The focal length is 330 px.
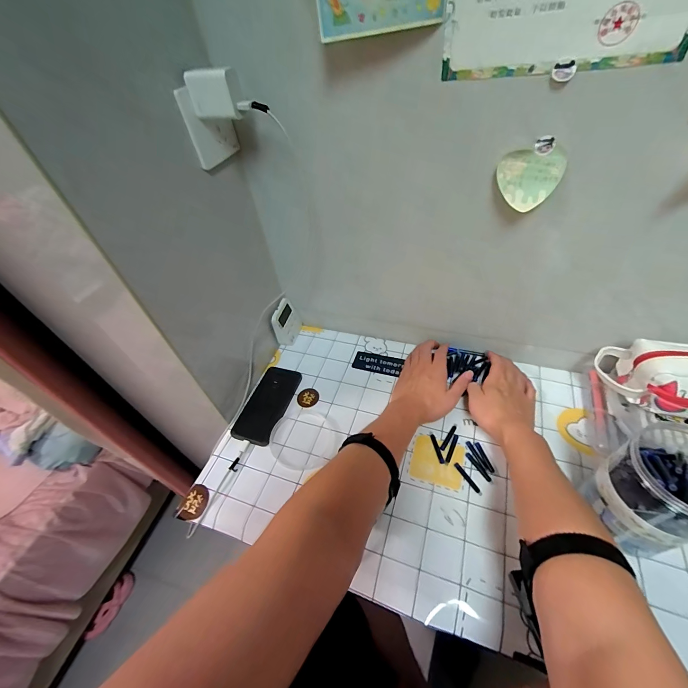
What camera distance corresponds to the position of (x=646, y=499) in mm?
343

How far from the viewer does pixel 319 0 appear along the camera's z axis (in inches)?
12.27

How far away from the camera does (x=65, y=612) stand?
0.809 m

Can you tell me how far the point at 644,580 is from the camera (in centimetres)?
38.0

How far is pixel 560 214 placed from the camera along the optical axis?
0.414 m

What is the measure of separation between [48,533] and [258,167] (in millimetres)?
930

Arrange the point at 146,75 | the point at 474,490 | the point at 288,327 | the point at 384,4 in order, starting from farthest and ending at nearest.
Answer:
the point at 288,327, the point at 474,490, the point at 146,75, the point at 384,4

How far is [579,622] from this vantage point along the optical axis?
24.7 cm

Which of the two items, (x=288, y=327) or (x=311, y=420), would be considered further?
(x=288, y=327)

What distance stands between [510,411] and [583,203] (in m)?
0.283

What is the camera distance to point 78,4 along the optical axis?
30.1 centimetres

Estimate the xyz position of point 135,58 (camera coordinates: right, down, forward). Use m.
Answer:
(-0.227, -0.311, 0.355)

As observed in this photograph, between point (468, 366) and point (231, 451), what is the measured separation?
0.441 metres

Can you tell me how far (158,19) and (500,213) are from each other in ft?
1.507

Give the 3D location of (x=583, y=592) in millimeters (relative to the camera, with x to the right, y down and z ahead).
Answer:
(185, 193, 252)

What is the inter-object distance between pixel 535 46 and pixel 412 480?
0.520 m

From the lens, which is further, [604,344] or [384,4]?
[604,344]

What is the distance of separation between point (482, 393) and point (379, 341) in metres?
0.241

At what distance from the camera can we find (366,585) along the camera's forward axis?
15.87 inches

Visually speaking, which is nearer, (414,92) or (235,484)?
(414,92)

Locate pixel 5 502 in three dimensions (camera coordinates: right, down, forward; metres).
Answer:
(-0.810, 0.380, 0.780)

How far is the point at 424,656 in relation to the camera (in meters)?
0.873

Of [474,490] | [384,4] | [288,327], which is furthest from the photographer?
[288,327]
